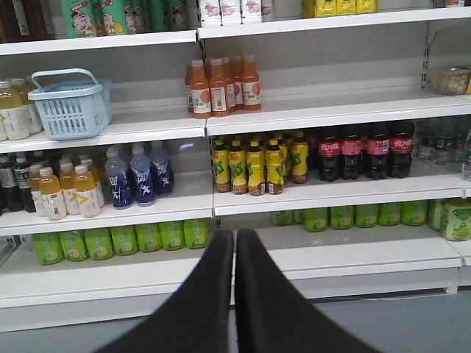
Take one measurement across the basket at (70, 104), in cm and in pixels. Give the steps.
Real size ~ 24.1 cm
Endpoints: (36, 105), (110, 103)
Apparent size = sqrt((110 - 36)**2 + (105 - 103)**2) = 74 px
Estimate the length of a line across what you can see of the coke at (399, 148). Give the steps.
Real size ~ 6.6 cm
Endpoints: (390, 148), (411, 150)
Apparent size = sqrt((411 - 390)**2 + (150 - 148)**2) = 21 px
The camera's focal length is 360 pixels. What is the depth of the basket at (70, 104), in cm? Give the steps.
Distance from the camera = focal length * real size / apparent size = 360 * 24.1 / 74 = 117.2 cm
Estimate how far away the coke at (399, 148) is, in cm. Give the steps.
Distance from the camera = focal length * real size / apparent size = 360 * 6.6 / 21 = 113.1 cm
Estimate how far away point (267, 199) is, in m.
1.170
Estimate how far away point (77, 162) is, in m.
1.352
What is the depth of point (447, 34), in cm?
144.3
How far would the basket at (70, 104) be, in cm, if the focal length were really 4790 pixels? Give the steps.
Distance from the camera = focal length * real size / apparent size = 4790 * 24.1 / 74 = 1560.0 cm
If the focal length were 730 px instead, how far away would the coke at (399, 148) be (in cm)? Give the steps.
Distance from the camera = focal length * real size / apparent size = 730 * 6.6 / 21 = 229.4 cm
